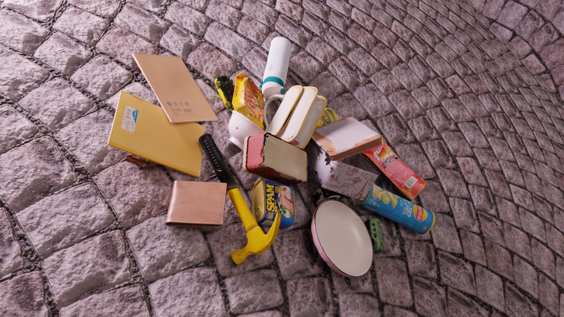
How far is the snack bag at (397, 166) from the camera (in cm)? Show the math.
Endpoints: (373, 147), (419, 192)
Real span ≈ 18.9 cm
Apparent span = sqrt((419 - 373)^2 + (192 - 147)^2) = 64 px
Focal length ≈ 400 px
Distance from the camera = focal length * real span / apparent span = 400 * 18.9 / 64 = 118.1 cm
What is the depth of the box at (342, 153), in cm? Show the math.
Endpoints: (351, 117), (351, 197)
Real span ≈ 19.8 cm
Apparent span = 197 - 117 = 80 px
Distance from the camera = focal length * real span / apparent span = 400 * 19.8 / 80 = 99.0 cm
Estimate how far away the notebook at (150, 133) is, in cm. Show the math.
Endpoints: (113, 119), (202, 153)
Real span ≈ 20.8 cm
Apparent span = sqrt((202 - 113)^2 + (153 - 119)^2) = 95 px
Distance from the camera = focal length * real span / apparent span = 400 * 20.8 / 95 = 87.6 cm
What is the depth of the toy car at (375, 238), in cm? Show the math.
Endpoints: (371, 218), (381, 251)
Real span ≈ 8.6 cm
Apparent span = sqrt((381 - 371)^2 + (251 - 218)^2) = 34 px
Distance from the camera = focal length * real span / apparent span = 400 * 8.6 / 34 = 101.2 cm
